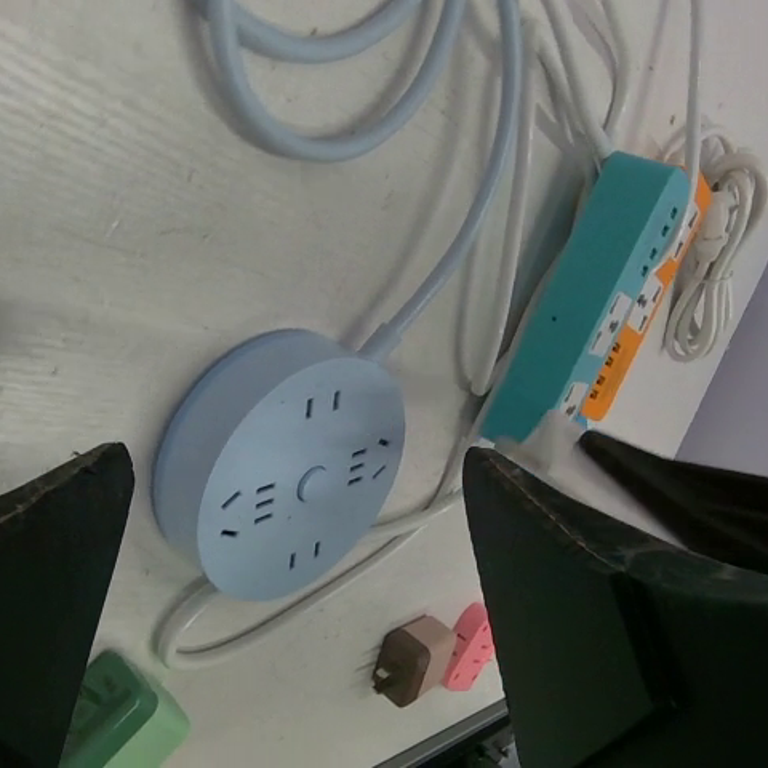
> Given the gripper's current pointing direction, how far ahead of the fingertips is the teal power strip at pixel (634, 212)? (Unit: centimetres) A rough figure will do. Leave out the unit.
17
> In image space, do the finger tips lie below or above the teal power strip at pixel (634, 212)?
below
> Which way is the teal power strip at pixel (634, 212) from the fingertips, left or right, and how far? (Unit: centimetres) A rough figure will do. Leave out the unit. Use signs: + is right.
15
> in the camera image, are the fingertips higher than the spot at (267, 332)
no
